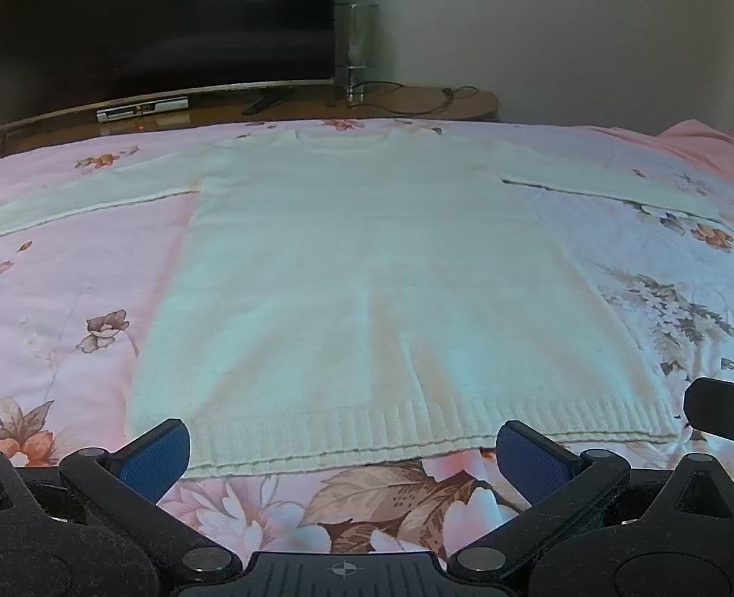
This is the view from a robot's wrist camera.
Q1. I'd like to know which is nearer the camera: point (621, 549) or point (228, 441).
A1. Point (621, 549).

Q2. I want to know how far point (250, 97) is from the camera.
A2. 114.7 cm.

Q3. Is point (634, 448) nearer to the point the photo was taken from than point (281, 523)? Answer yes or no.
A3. No.

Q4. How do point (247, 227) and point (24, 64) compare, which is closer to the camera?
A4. Point (247, 227).

